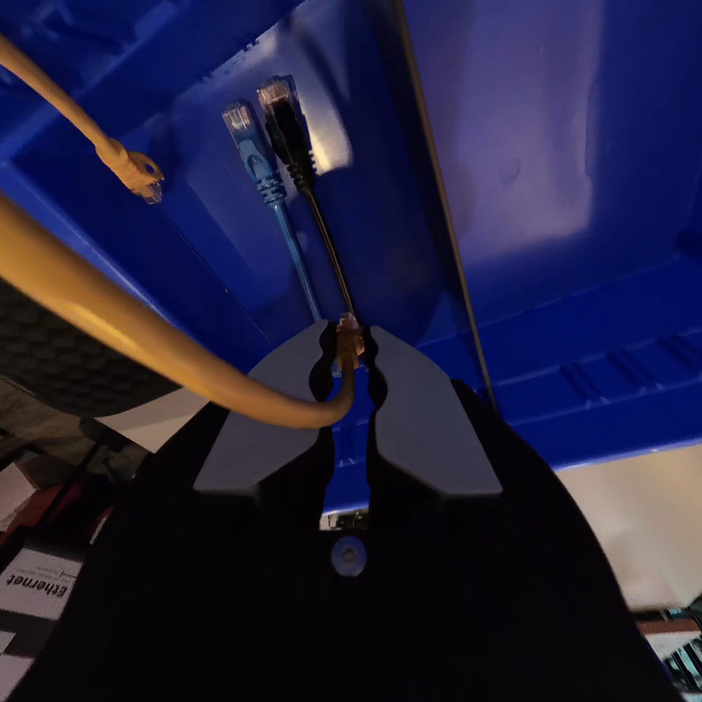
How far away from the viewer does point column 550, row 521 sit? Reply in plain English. About 0.058 metres.
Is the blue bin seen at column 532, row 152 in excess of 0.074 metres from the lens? yes
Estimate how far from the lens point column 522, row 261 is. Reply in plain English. The camera is 0.179 metres from point column 522, row 261.
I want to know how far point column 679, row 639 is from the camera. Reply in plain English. Around 1.027 metres.
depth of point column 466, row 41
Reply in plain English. Its depth is about 0.119 metres.
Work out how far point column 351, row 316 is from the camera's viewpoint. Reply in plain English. About 0.142 metres from the camera.
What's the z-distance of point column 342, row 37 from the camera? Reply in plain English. Close to 0.119 metres.
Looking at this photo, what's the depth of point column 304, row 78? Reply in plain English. Around 0.126 metres.
